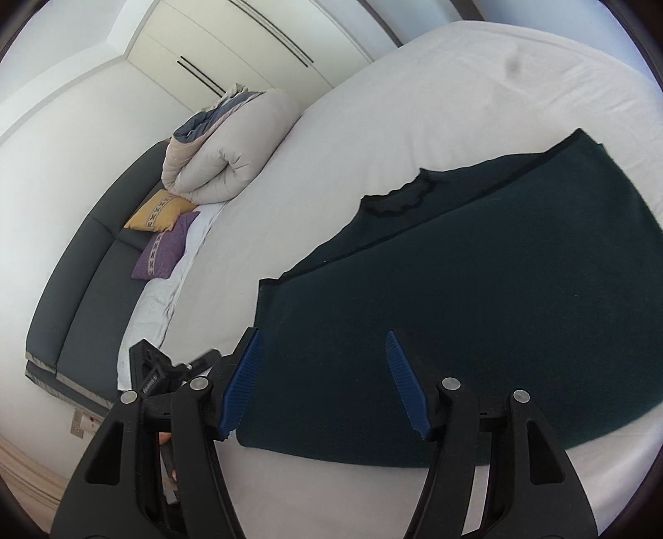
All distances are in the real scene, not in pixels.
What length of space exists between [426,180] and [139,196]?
1800 millimetres

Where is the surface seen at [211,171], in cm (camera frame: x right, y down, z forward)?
(-56.2, -47.3, 105.2)

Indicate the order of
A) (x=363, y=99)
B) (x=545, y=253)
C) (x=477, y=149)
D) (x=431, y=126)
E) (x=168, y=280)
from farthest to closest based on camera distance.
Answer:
(x=168, y=280), (x=363, y=99), (x=431, y=126), (x=477, y=149), (x=545, y=253)

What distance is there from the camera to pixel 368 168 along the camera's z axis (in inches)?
17.07

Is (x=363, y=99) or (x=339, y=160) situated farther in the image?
(x=363, y=99)

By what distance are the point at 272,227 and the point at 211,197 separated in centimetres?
83.5

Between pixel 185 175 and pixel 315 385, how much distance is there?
1.300 meters

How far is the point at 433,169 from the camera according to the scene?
12.42 inches

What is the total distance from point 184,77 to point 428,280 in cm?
295.8

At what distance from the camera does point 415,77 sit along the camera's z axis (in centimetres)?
54.6

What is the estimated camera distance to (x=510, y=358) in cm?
14.2

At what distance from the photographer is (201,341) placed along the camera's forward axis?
1.814 feet

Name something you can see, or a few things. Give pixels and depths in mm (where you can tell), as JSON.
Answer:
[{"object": "white bed", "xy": [414, 104], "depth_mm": 454}, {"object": "dark headboard", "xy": [83, 270]}, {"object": "neckline", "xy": [398, 203], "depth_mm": 316}]

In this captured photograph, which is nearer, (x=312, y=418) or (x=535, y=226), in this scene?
(x=535, y=226)

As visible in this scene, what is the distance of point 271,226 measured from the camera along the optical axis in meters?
0.595

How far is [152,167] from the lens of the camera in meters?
1.432

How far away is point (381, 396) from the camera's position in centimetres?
19.9

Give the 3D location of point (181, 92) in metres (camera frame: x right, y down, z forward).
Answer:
(-1.582, -1.903, 1.887)
